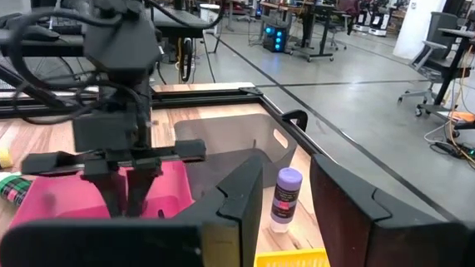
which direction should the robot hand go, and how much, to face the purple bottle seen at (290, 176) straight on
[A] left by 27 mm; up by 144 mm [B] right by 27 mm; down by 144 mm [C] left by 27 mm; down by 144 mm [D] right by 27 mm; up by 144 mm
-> B
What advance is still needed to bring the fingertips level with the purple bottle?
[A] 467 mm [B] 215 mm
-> B
